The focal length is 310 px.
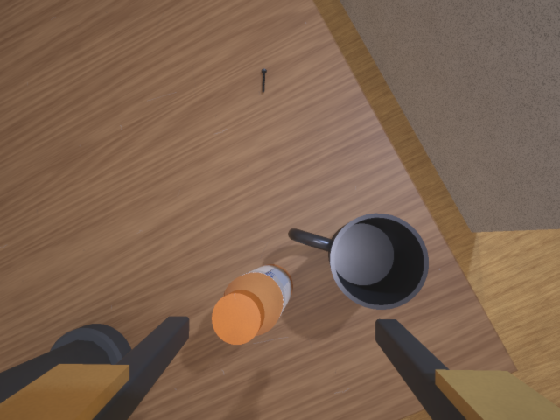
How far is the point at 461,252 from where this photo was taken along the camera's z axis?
3.353ft

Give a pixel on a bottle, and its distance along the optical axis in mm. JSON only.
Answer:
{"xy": [252, 304], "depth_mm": 186}

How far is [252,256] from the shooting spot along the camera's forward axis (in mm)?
320

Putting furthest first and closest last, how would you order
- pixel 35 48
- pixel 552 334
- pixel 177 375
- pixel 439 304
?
pixel 552 334 → pixel 35 48 → pixel 177 375 → pixel 439 304

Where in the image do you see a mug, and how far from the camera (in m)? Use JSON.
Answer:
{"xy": [374, 259], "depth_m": 0.300}

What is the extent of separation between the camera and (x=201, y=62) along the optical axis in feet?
1.140

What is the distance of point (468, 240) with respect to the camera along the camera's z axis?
1.022 meters

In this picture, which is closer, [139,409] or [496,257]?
[139,409]

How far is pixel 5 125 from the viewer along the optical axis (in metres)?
0.375

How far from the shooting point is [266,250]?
31.9 centimetres

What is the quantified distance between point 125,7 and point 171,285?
1.071ft

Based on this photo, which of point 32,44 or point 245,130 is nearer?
point 245,130

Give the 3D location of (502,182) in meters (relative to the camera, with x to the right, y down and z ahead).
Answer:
(0.532, -0.066, 0.748)

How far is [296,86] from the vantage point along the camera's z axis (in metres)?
0.330

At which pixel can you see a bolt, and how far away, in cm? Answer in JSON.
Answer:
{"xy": [263, 79], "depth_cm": 33.1}

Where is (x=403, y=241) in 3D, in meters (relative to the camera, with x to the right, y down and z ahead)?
(0.098, 0.025, 0.248)

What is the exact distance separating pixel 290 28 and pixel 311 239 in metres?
0.242

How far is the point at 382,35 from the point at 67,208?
990 mm

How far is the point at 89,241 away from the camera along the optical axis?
1.137 ft

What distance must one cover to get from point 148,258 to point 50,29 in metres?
0.306
